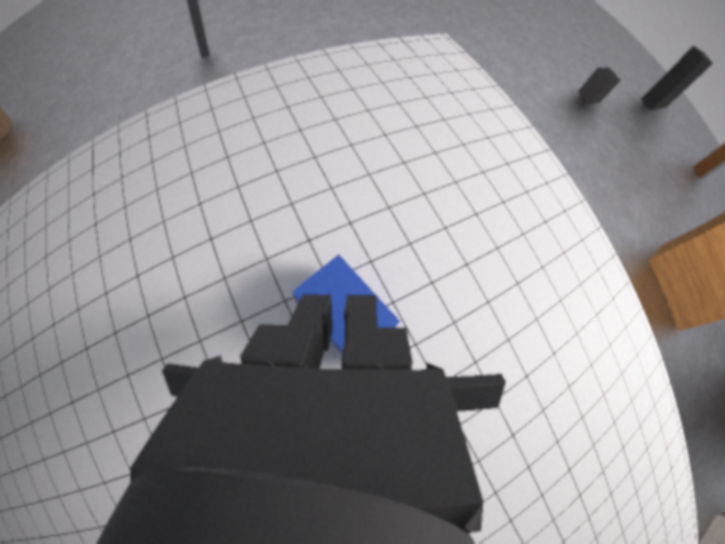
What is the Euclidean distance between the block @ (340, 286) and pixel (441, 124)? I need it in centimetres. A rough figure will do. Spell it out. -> Nineteen centimetres
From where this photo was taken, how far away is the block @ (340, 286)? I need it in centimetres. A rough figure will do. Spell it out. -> Nineteen centimetres
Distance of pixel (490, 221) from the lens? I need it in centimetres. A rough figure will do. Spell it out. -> Twenty-five centimetres
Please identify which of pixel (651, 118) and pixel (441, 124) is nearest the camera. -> Pixel (441, 124)
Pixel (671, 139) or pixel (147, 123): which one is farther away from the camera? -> Pixel (671, 139)
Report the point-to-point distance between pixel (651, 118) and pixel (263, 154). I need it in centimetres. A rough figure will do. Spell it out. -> Two hundred sixty-nine centimetres
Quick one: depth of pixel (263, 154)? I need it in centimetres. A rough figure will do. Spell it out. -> Twenty-four centimetres
